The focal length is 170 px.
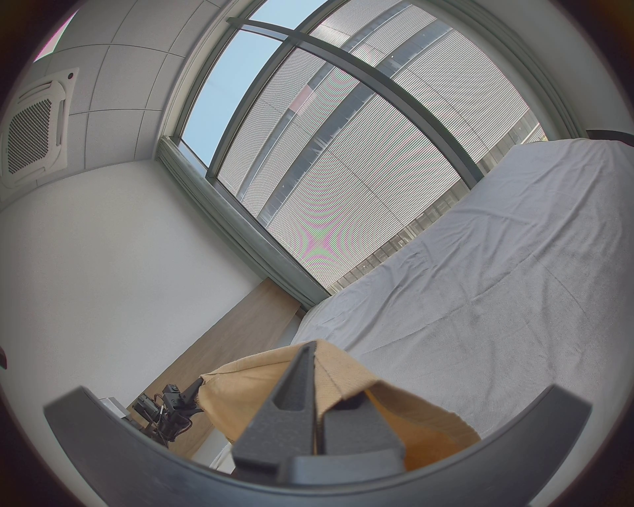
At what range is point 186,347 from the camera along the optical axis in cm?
79.5

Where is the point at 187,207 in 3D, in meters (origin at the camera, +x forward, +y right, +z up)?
(1.445, -1.310, 0.473)

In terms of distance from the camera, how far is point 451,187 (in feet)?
2.922

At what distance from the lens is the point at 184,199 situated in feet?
4.846

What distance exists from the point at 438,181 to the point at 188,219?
6.805 ft

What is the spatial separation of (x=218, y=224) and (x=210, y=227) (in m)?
0.153

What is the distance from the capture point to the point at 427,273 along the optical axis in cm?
59.3

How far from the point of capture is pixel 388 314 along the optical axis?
2.005ft

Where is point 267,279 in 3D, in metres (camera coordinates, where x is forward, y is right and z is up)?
(1.481, -0.430, -0.227)

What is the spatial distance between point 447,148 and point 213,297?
183.7 cm

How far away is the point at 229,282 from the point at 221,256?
0.851 feet

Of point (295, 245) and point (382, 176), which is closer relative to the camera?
point (382, 176)

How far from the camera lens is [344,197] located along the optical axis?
1171 mm

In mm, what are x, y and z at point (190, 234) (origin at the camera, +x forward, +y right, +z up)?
(1307, -1122, 169)

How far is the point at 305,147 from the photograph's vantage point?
1.129m

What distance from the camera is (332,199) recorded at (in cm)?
120.7

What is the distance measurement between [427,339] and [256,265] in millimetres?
1395

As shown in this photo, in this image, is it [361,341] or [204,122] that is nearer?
[361,341]

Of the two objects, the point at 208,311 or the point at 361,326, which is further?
the point at 208,311

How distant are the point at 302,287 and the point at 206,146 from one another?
5.819ft

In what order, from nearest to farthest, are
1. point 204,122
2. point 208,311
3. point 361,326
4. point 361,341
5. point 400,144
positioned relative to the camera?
1. point 361,341
2. point 361,326
3. point 400,144
4. point 208,311
5. point 204,122

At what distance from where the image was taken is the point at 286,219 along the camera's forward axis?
1.408 meters

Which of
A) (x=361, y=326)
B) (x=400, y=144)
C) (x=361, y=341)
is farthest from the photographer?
(x=400, y=144)
